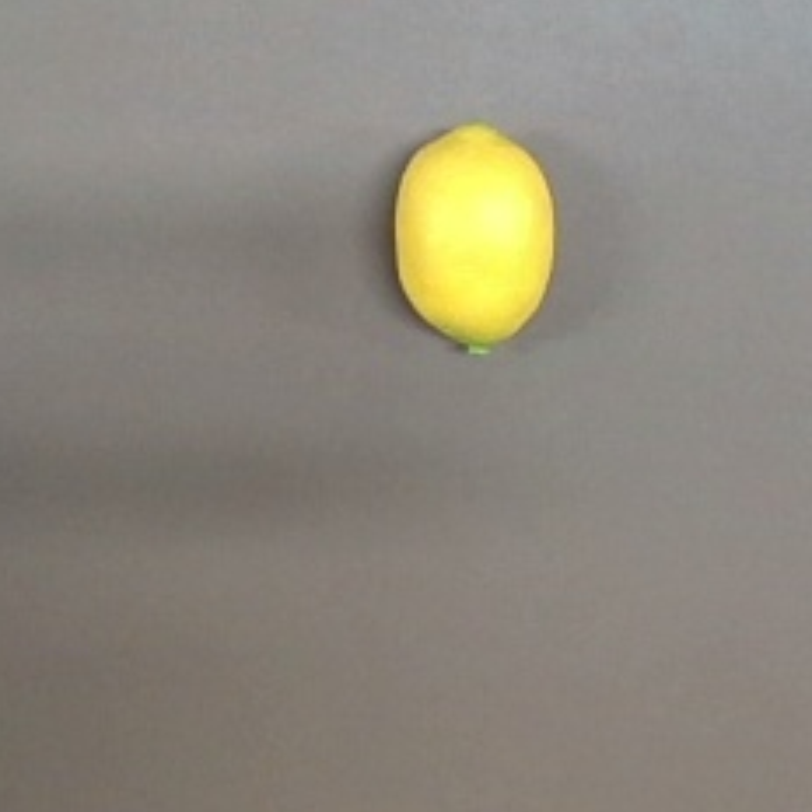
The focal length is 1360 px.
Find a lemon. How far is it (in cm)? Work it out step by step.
Location: (470, 194)
Opposite edges: (474, 124), (474, 351)
Apparent size = 351 - 124 = 227 px
Real size ≈ 8.6 cm
Depth = focal length * real size / apparent size = 1360 * 8.6 / 227 = 51.5 cm
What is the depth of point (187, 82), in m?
0.536
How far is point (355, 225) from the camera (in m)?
0.550
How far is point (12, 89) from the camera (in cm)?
53.6
